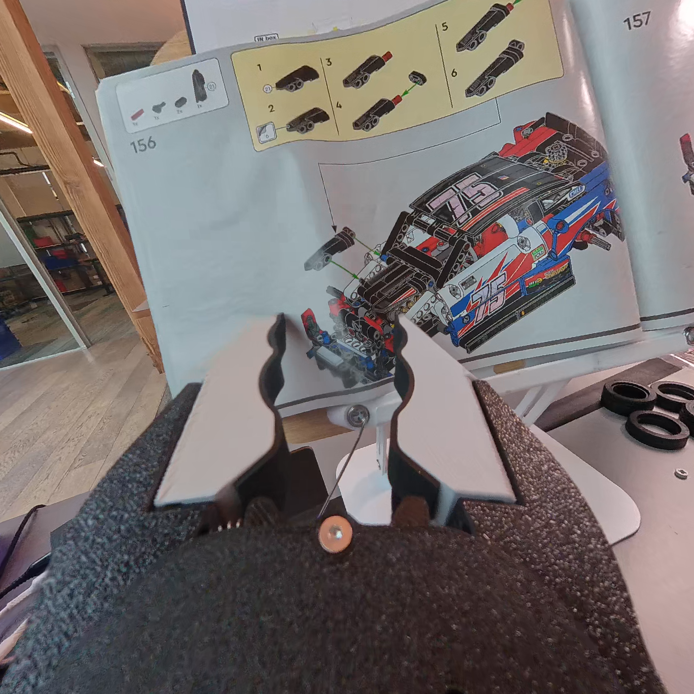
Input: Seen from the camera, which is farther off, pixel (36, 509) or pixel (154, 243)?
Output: Pixel (36, 509)
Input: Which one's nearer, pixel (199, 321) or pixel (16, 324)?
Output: Pixel (199, 321)
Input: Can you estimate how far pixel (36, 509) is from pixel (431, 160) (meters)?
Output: Roughly 0.537 meters
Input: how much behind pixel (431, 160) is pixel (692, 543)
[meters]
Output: Roughly 0.061 meters
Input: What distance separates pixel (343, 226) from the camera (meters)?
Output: Roughly 0.150 meters
